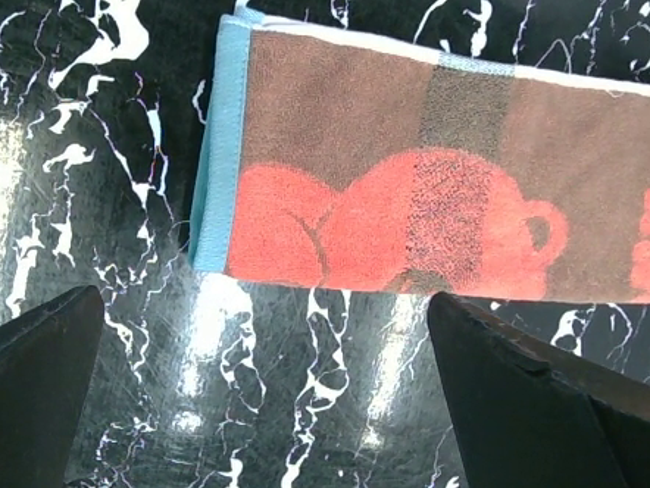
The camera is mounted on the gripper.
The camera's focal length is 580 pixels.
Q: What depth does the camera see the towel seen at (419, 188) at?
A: Roughly 30.7cm.
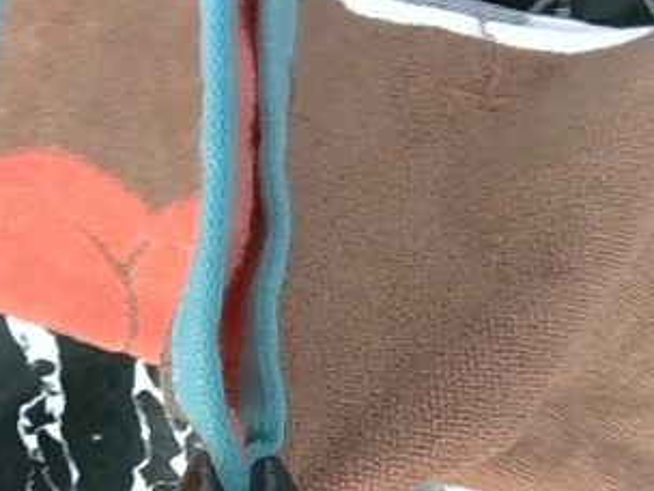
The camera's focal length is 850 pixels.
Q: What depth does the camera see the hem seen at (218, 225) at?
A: Roughly 13.4cm.
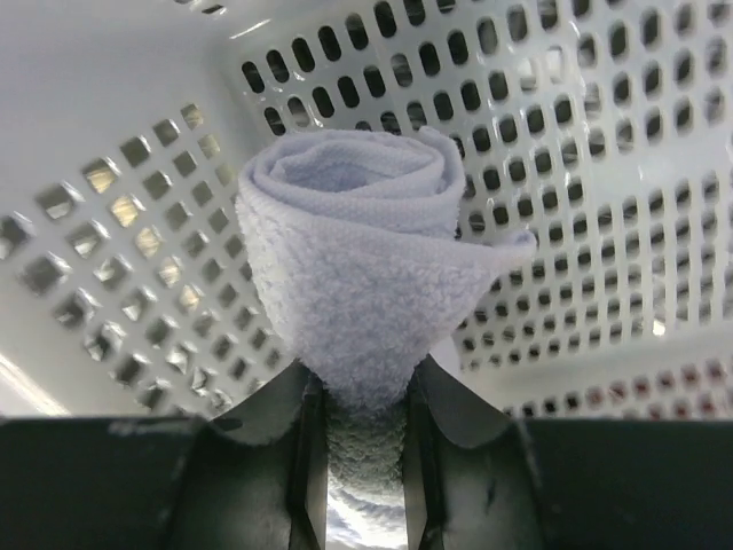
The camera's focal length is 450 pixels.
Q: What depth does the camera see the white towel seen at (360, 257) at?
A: Roughly 8.7cm.
